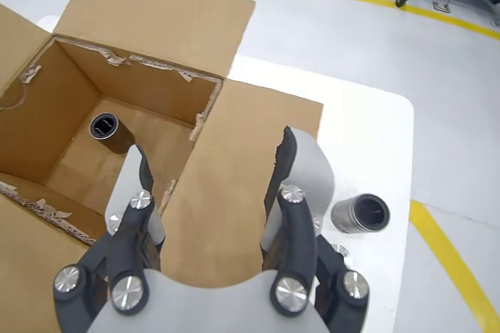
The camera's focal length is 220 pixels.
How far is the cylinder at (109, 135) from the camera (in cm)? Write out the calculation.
True span ≈ 4.6 cm
Endpoints: (102, 144), (121, 122)
Apparent span = √((121 − 102)² + (144 − 122)²) = 29 px
Depth = focal length × true span ÷ apparent span = 220 × 4.6 ÷ 29 = 34.9 cm
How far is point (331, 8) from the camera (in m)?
1.464
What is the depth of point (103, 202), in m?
0.375
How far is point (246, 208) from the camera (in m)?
0.202
